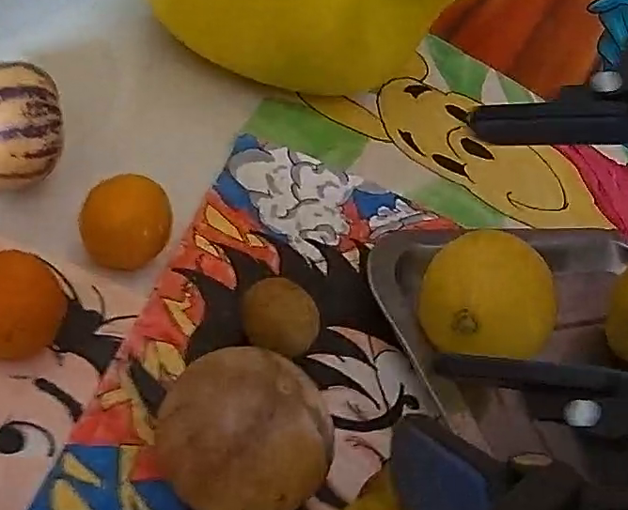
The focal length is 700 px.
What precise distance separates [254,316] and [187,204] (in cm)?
7.3

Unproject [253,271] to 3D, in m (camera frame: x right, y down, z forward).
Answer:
(-0.023, 0.006, 0.266)

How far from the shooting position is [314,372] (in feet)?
0.793

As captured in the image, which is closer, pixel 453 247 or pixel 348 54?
pixel 453 247

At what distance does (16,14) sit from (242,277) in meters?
0.202

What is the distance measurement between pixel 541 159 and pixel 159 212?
320mm

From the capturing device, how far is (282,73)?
1.198 feet

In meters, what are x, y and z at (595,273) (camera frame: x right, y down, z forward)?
(0.154, 0.010, 0.359)

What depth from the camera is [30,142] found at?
0.225 meters

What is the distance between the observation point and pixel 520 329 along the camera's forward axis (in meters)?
0.242

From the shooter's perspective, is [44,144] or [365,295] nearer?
[44,144]

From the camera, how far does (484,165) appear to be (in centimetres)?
42.3

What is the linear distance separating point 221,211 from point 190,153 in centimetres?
3.9

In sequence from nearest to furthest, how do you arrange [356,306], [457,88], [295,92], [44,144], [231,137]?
[44,144], [356,306], [231,137], [295,92], [457,88]

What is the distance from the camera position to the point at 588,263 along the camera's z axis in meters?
0.359

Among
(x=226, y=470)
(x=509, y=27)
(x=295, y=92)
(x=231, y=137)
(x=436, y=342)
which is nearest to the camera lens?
(x=226, y=470)

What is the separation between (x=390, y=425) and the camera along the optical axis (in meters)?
0.237

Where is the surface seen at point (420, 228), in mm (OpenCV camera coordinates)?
(49, -12, 314)

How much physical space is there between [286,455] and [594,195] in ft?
1.208

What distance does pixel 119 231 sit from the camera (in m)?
0.227

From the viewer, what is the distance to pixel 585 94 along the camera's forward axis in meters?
0.199

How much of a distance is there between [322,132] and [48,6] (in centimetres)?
17.2

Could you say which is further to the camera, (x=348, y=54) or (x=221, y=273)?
(x=348, y=54)
